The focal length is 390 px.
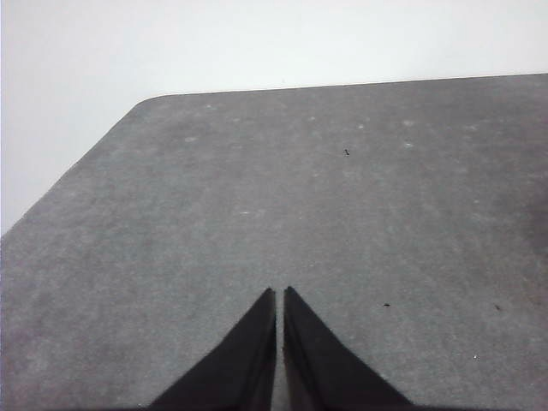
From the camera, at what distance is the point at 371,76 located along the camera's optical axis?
2.230 feet

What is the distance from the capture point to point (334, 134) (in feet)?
1.698

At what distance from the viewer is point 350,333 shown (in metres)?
0.251

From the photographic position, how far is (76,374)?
0.779ft

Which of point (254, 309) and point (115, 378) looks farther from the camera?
point (115, 378)

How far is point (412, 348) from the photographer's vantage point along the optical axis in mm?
239

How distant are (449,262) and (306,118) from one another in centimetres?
33.4

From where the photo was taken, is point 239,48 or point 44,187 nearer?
point 239,48

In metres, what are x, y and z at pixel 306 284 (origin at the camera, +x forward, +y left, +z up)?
(0.288, -0.020, -0.059)

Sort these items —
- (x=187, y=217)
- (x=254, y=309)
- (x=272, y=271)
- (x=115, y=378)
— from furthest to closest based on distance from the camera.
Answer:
1. (x=187, y=217)
2. (x=272, y=271)
3. (x=115, y=378)
4. (x=254, y=309)

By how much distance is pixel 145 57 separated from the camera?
66.8 cm

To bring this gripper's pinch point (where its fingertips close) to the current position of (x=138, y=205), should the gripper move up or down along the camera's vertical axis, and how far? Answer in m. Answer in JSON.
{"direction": "up", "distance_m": 0.031}

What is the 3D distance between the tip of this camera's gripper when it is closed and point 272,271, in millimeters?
180

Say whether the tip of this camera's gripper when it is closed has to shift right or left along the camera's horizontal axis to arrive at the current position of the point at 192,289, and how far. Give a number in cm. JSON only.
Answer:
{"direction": "left", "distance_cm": 6.7}

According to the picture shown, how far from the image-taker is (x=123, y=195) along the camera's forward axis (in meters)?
0.413

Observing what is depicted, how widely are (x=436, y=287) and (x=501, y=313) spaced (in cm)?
4.2

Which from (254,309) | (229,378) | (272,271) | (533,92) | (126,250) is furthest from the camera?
(533,92)

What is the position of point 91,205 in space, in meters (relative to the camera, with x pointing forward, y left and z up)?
(0.400, 0.194, 0.000)

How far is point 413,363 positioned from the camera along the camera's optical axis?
231mm

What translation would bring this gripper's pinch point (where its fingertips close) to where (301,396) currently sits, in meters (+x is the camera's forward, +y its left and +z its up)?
(-0.034, -0.004, -0.014)

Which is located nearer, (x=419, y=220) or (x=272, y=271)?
(x=272, y=271)

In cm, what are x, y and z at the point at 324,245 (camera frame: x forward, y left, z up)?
(32.6, -3.7, -3.3)

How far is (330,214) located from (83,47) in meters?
0.556

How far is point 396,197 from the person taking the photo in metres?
0.380

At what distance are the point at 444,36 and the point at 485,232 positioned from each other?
0.448m

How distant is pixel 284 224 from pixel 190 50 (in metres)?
0.446

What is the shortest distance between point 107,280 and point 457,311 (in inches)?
10.12
